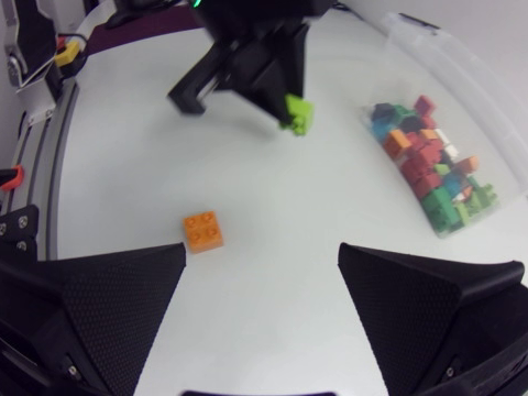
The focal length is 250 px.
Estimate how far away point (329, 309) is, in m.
0.215
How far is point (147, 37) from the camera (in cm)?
47.1
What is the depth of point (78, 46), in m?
0.369
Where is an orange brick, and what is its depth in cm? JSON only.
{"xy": [204, 231], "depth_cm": 22.6}
